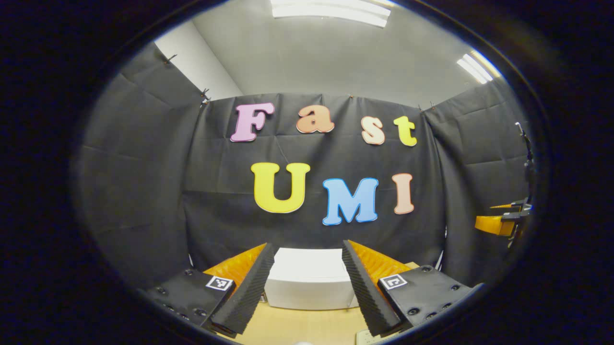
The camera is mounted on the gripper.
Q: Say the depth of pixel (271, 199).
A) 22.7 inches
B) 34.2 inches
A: B
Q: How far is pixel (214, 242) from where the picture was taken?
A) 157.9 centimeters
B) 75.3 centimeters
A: B
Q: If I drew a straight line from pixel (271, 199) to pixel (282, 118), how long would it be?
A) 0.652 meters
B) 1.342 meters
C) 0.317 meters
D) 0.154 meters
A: A
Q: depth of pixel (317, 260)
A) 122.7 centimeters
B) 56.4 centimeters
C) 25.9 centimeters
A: B
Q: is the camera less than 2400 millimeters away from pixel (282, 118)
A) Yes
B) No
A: A
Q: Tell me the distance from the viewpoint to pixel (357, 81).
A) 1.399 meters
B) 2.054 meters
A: B
